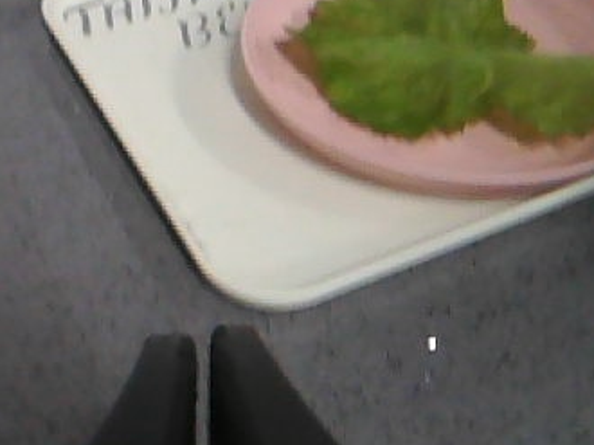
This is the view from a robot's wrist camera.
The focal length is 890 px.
[request] What's the range from the camera to the cream tray located at (182,116)? (Unit: m) Answer in a sentence.
[reply] From the lens, the cream tray located at (182,116) is about 0.417 m away.
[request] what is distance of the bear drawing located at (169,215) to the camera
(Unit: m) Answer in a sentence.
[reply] I don't see the bear drawing anywhere in the frame.
